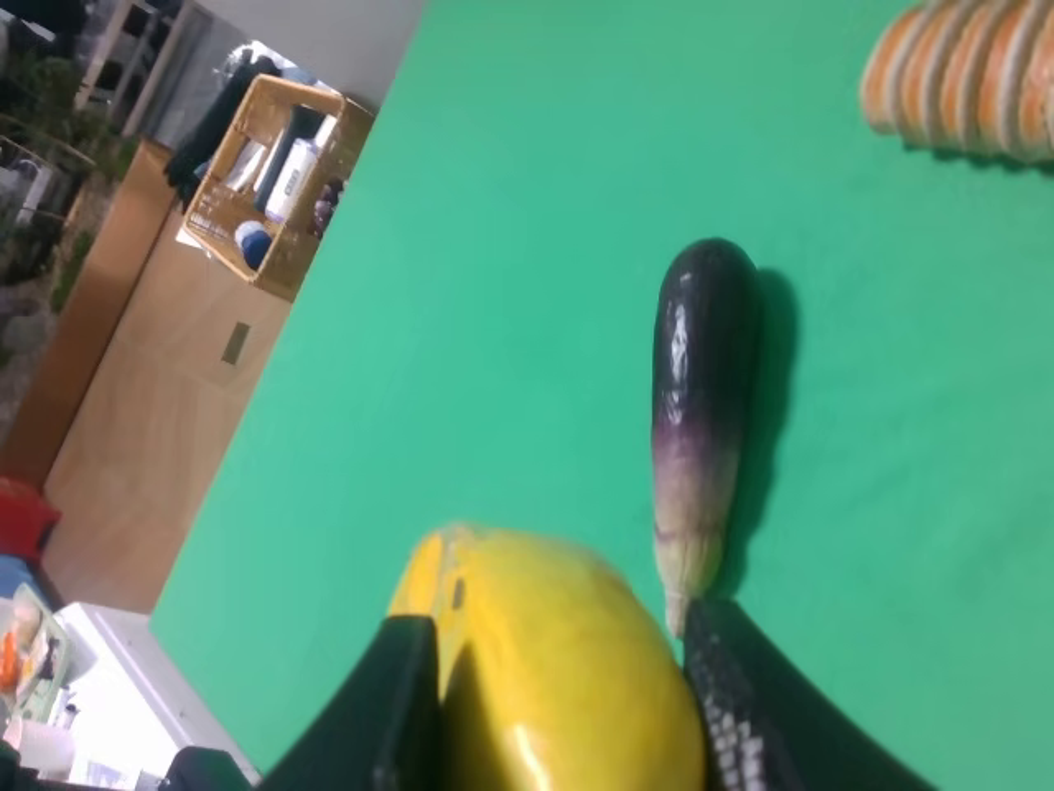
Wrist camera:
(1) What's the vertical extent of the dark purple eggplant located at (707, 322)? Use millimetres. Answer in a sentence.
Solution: It stands 42 mm high.
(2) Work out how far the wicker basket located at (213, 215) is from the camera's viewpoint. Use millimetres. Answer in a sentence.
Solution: It's roughly 1376 mm from the lens.
